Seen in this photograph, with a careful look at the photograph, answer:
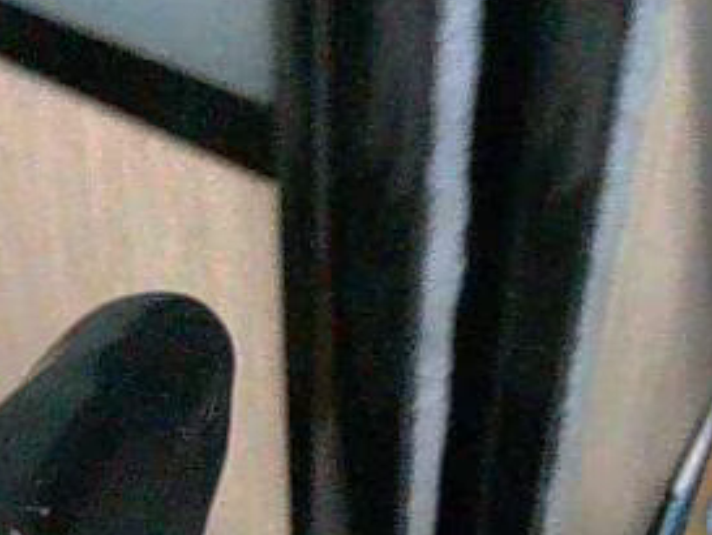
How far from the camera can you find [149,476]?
82 millimetres

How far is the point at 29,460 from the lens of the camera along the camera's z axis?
7.2cm

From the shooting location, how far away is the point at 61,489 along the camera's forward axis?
0.070m

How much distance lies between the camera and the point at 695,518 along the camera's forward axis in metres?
0.608
